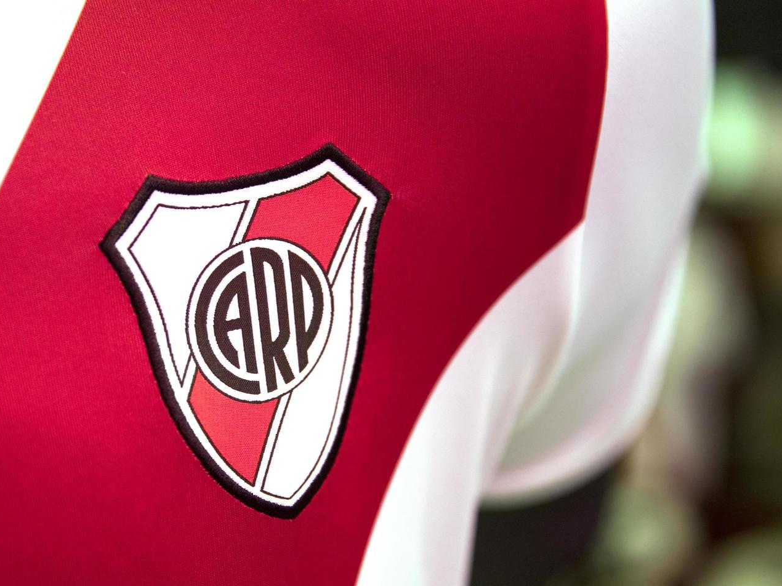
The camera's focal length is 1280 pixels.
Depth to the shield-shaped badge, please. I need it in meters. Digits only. 0.291
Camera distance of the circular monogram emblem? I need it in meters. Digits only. 0.291
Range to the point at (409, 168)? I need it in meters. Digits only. 0.300
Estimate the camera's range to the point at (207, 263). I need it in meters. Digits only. 0.286
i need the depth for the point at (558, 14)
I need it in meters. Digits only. 0.312
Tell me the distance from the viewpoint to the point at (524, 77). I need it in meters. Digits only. 0.309
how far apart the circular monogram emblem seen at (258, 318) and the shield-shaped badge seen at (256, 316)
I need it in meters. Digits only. 0.001
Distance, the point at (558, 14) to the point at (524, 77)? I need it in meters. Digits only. 0.019
